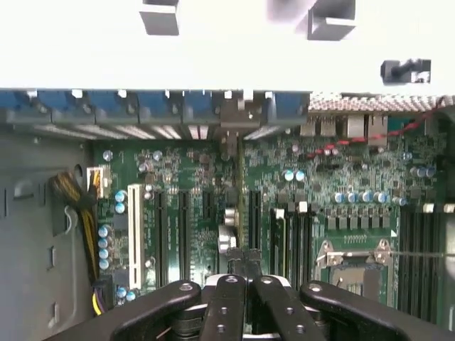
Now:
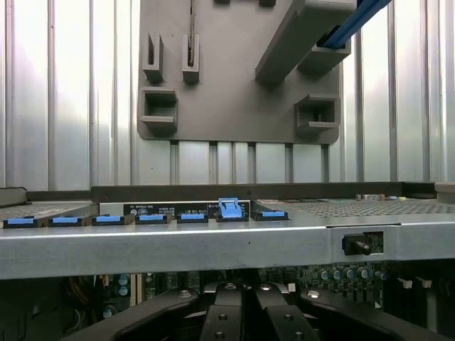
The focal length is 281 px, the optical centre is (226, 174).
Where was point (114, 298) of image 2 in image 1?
[111, 217]
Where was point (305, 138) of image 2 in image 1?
hidden
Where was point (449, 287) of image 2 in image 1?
out of view
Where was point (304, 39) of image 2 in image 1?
out of view
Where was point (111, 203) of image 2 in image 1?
hidden
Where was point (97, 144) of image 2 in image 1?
hidden
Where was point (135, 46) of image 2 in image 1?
out of view
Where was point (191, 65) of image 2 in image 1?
out of view
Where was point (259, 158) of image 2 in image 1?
hidden
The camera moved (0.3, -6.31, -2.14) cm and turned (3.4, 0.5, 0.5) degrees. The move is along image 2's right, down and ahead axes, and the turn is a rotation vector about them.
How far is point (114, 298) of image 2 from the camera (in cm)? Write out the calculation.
In image 1: (111, 217)
Lens distortion: small
With the camera's turn undone = (111, 217) rotated by (-3.4, -0.5, -0.5) degrees = (107, 235)
Disparity in y = 235 - 298 = -63 px
Pixels from centre = 235 - 174 = 61 px
Depth = (focal length · move down - pixels from centre · move ahead) / disparity = (281 · (-6.31) - 61 · (-2.14)) / (-63) = (-1773.11 - (-130.54)) / (-63) = -1642.57 / (-63) = 26.1 cm
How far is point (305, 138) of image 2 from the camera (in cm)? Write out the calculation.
In image 1: hidden, so can't triangulate
Depth ≈ 29.5 cm
